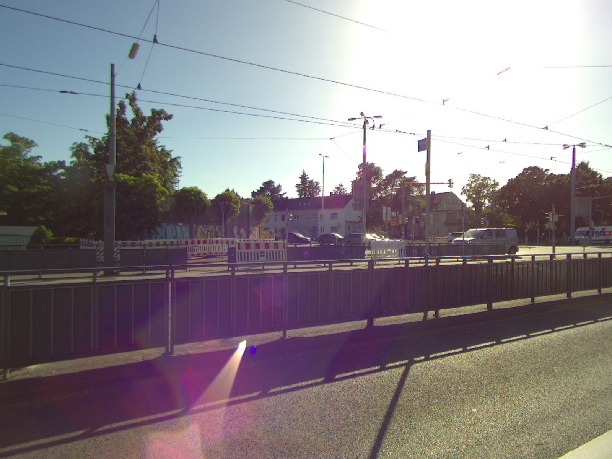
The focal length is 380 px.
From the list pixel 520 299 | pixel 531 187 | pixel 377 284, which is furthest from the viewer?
pixel 531 187

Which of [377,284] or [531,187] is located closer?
[377,284]

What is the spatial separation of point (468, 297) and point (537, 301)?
1862 millimetres

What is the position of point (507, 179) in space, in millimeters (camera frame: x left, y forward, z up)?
(-37877, 69471, 9049)

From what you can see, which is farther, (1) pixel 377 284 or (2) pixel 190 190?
(2) pixel 190 190

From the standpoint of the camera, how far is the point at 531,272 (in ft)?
25.8

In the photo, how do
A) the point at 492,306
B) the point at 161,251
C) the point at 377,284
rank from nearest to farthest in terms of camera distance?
the point at 377,284 → the point at 492,306 → the point at 161,251

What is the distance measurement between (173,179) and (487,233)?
41.4 m

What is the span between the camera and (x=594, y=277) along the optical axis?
9.06 meters

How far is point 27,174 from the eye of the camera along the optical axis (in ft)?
123

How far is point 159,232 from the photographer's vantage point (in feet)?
74.7

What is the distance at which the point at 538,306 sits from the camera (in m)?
7.15

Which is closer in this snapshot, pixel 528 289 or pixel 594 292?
pixel 528 289

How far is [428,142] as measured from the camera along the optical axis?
20.6 ft

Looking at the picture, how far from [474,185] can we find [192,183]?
66674mm

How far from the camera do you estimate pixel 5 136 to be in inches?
1517

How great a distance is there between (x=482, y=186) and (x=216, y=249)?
66.0m

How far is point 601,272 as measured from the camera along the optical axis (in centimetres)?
924

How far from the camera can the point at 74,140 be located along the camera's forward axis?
49.3m

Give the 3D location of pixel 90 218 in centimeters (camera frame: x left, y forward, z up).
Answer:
(1184, 2109, 58)

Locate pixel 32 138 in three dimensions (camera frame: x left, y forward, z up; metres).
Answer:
(27.93, 39.50, 8.94)

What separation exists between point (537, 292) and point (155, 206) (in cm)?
2028

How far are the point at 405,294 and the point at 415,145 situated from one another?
2450 millimetres
